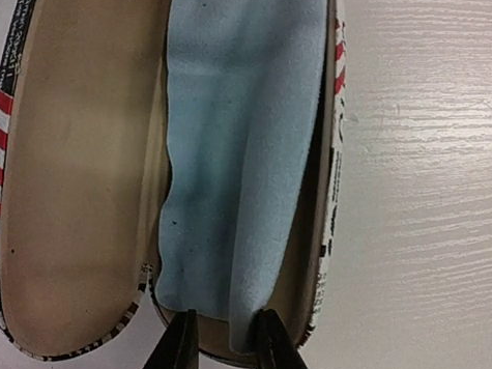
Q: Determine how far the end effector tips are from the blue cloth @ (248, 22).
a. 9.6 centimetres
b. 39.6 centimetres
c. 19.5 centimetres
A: a
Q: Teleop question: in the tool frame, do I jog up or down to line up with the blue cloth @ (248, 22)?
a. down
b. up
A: b
